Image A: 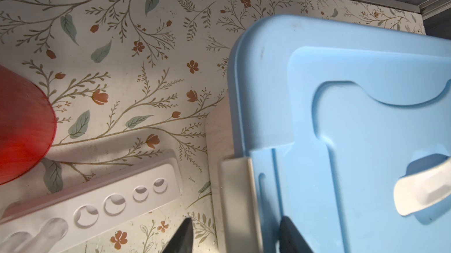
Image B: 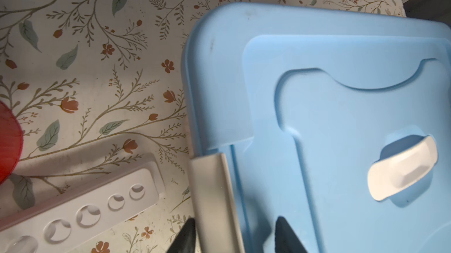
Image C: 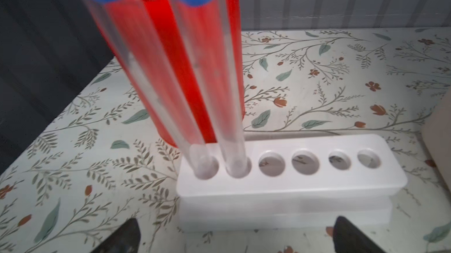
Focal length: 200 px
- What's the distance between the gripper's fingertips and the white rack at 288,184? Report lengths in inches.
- 1.7 inches
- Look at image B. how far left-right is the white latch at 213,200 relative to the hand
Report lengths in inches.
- Left by 0.4 inches
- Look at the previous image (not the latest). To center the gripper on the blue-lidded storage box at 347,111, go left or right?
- Right
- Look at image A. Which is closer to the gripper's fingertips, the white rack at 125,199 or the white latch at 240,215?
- The white latch
